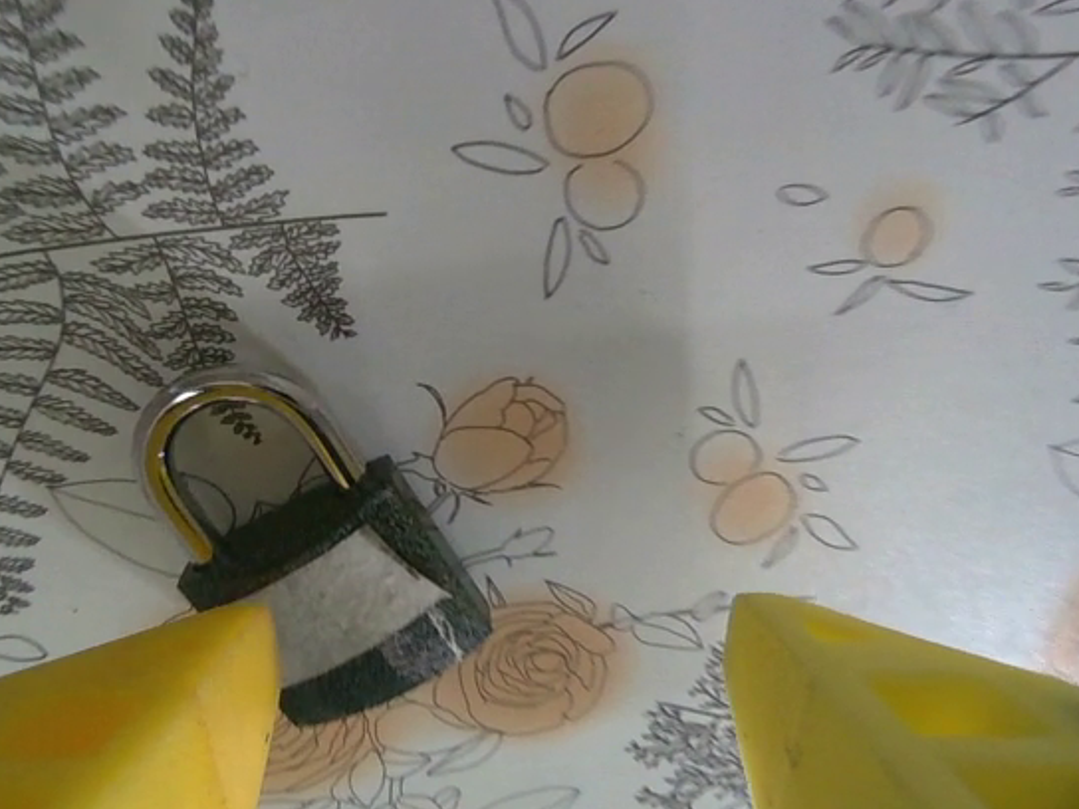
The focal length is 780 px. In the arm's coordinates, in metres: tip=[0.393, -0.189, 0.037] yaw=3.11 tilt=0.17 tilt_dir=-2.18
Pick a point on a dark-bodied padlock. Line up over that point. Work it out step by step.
Dark-bodied padlock: at (373, 601)
Going straight down, the gripper lands at: (489, 552)
Offset right in the image ≈ -0.015 m
Offset up in the image ≈ 0.002 m
Image right, in the arm's axes = (cos(yaw), sin(yaw)) = (cos(3.11), sin(3.11)) = (-1.000, 0.032)
Image up, in the arm's axes = (-sin(yaw), cos(yaw)) = (-0.032, -1.000)
Move = offset right · image right + offset up · image up = -0.015 · (-1.000, 0.032) + 0.002 · (-0.032, -1.000) = (0.015, -0.002) m
New position = tip + move = (0.393, -0.189) + (0.015, -0.002) = (0.408, -0.191) m
Length of the move = √(0.015² + (-0.002)²) = 0.015 m
Lined up before moving (within 0.02 m)? 0.015 < 0.02, so yes
